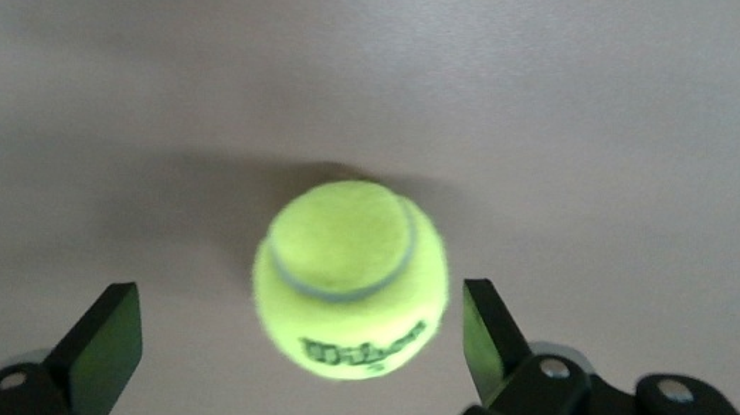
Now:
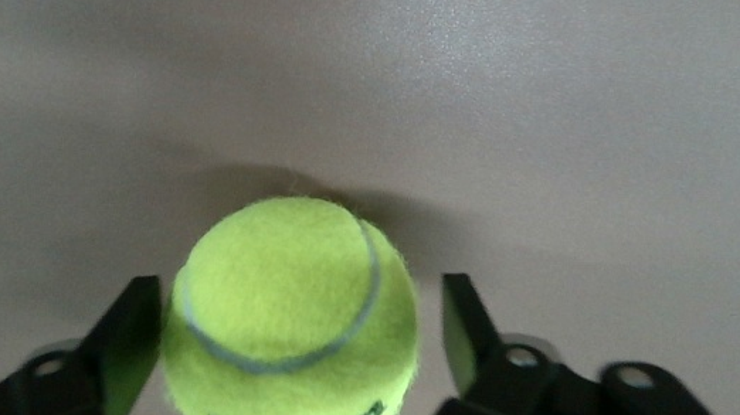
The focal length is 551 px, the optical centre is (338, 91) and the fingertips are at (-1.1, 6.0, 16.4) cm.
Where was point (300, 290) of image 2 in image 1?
[361, 243]
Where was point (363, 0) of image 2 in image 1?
[364, 17]
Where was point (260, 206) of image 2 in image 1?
[322, 188]
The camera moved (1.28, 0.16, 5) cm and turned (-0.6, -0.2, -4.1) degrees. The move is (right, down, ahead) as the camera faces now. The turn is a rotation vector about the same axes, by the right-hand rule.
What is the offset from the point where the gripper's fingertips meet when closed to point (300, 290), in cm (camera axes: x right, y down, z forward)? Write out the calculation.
Match in image 1: (361, 243)
Lens distortion: small
With the camera's turn undone = (361, 243) rotated by (0.6, 0.2, 4.1) degrees = (352, 238)
Shift in x = 352 − 300 = 52 px
Pixels from centre = 352 − 338 = 14 px
Depth = (focal length × move right − pixels from centre × move ahead) ÷ shift = (551 × 1.28 − 14 × 5) ÷ 52 = (705.28 − 70) ÷ 52 = 635.28 ÷ 52 = 12.2 cm
Right of the camera = (x − centre x) × depth ÷ focal length = (300 − 338) × 12.2 ÷ 551 = -0.8 cm
Down from the camera = (y − centre y) × depth ÷ focal length = (290 − 91) × 12.2 ÷ 551 = 4.4 cm
From the fingertips = (right, down, depth) − fingertips = (-0.8, 4.4, 12.2) − (-1.1, 6.0, 16.4) = (0.3, -1.6, -4.2) cm
Would the fingertips close on that exact spot? no
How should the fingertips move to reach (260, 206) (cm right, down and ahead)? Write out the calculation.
Match in image 1: (322, 188)
Lens distortion: small
With the camera's turn undone = (322, 188) rotated by (0.6, 0.2, 4.1) degrees = (317, 181)
Shift in x = 317 − 260 = 57 px
Pixels from centre = 317 − 338 = -21 px
Depth = (focal length × move right − pixels from centre × move ahead) ÷ shift = (551 × 1.28 − (-21) × 5) ÷ 57 = (705.28 − (-105)) ÷ 57 = 810.28 ÷ 57 = 14.2 cm
Right of the camera = (x − centre x) × depth ÷ focal length = (260 − 338) × 14.2 ÷ 551 = -2.0 cm
Down from the camera = (y − centre y) × depth ÷ focal length = (206 − 91) × 14.2 ÷ 551 = 3.0 cm
From the fingertips = (right, down, depth) − fingertips = (-2.0, 3.0, 14.2) − (-1.1, 6.0, 16.4) = (-0.9, -3.0, -2.2) cm
Would the fingertips close on that exact spot? no
